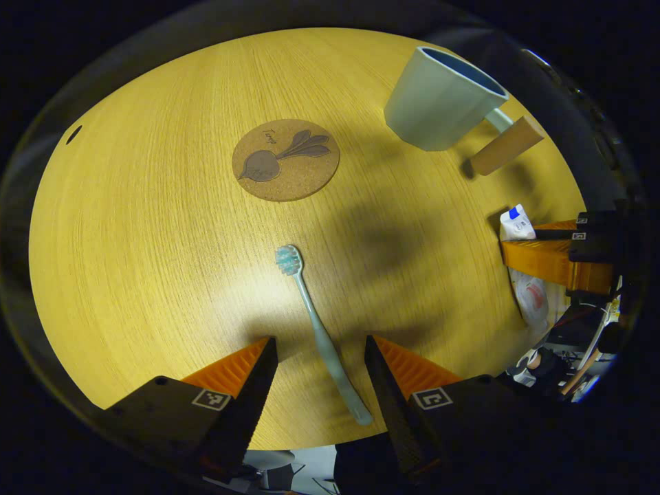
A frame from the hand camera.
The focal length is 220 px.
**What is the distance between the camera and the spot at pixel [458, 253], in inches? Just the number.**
6.2

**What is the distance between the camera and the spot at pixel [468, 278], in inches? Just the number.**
6.2

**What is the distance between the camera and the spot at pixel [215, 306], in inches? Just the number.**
5.1

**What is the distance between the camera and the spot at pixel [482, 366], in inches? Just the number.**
5.8

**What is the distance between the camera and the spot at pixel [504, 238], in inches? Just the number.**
6.0

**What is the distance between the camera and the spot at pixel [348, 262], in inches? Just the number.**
5.7

